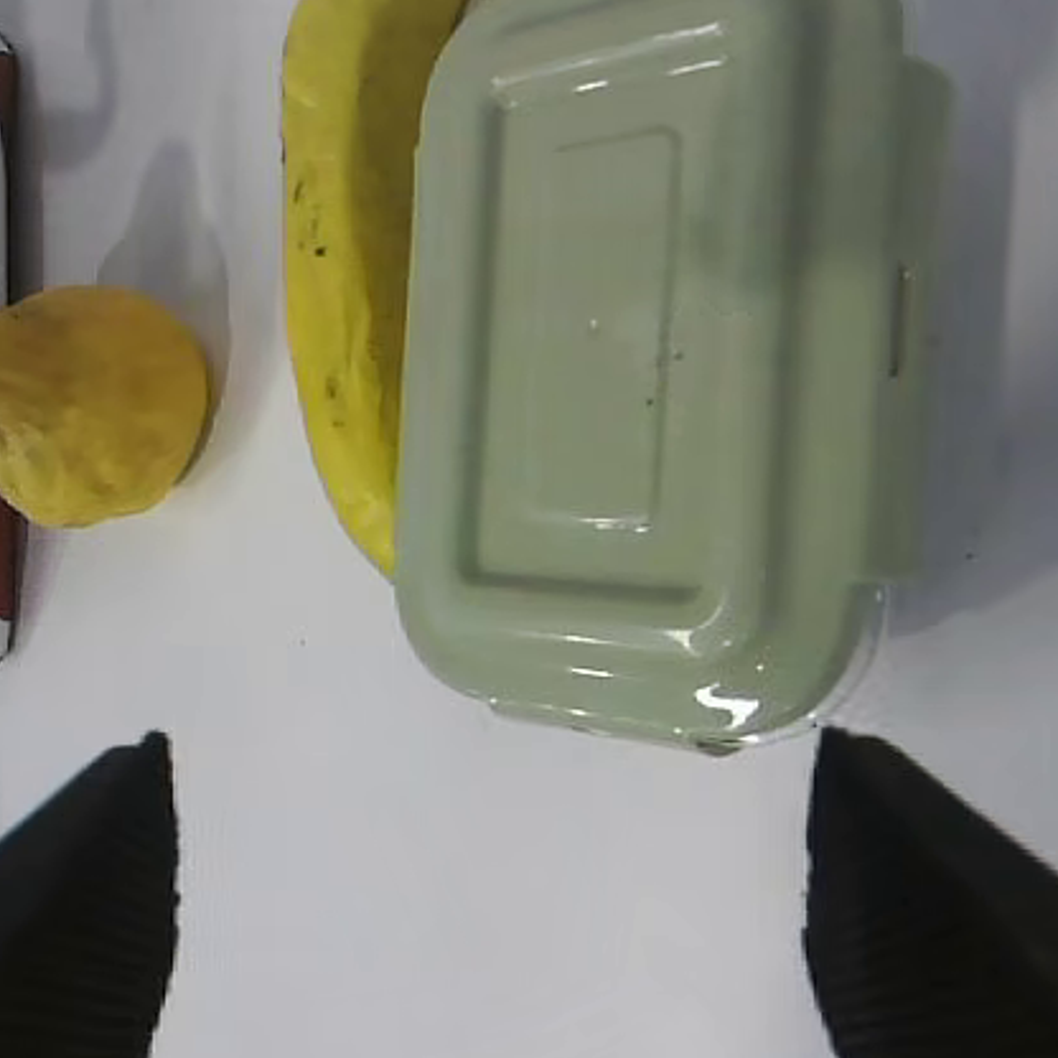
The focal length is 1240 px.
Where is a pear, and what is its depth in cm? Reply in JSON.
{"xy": [69, 390], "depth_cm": 34.7}
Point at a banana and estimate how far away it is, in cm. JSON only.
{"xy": [357, 64], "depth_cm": 30.7}
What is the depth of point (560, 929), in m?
0.302
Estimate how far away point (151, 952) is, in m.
0.112
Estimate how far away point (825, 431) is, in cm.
20.4
